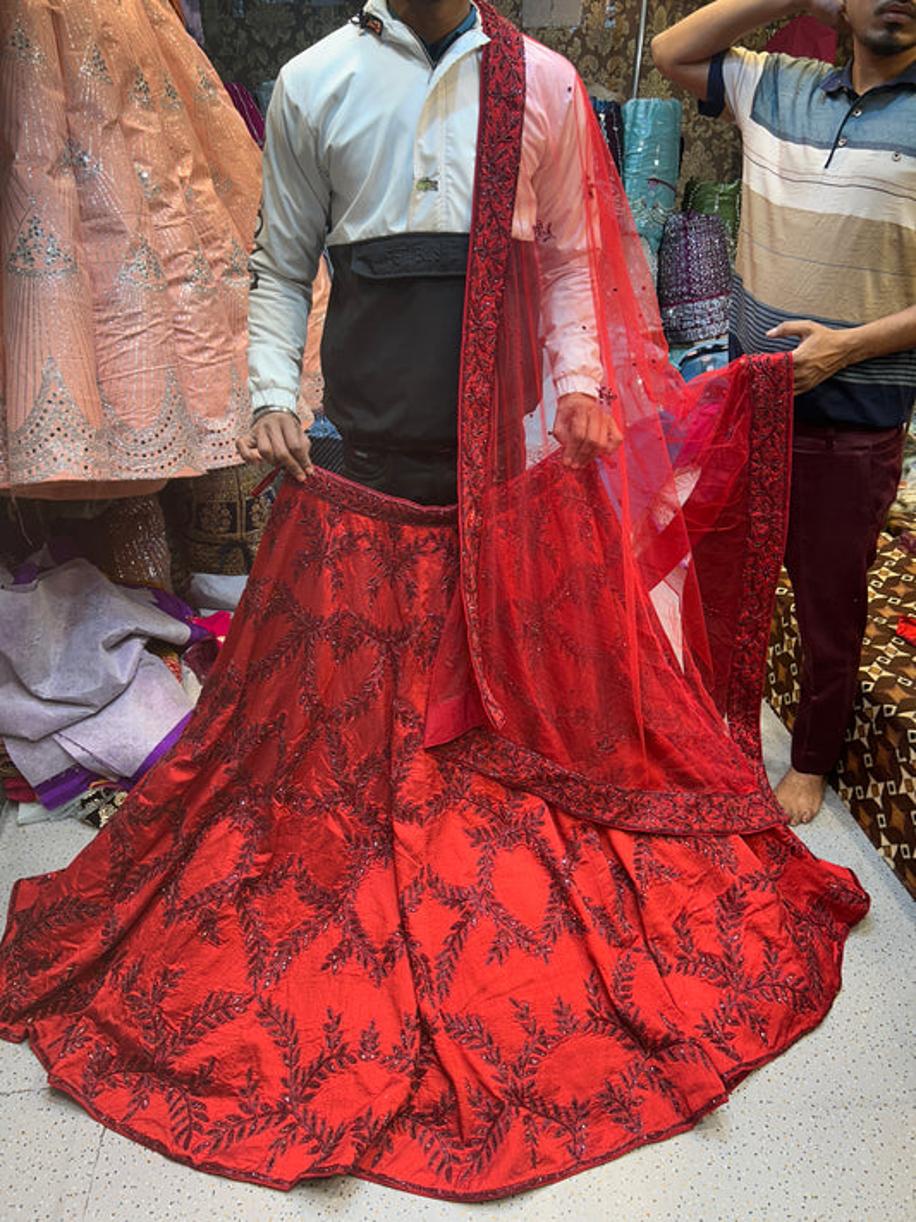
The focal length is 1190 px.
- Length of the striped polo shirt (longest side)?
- Around 2.4ft, longest side.
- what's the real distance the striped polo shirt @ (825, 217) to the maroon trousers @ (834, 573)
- The distance is about 2.4ft.
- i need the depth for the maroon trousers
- I'd estimate 8.5ft.
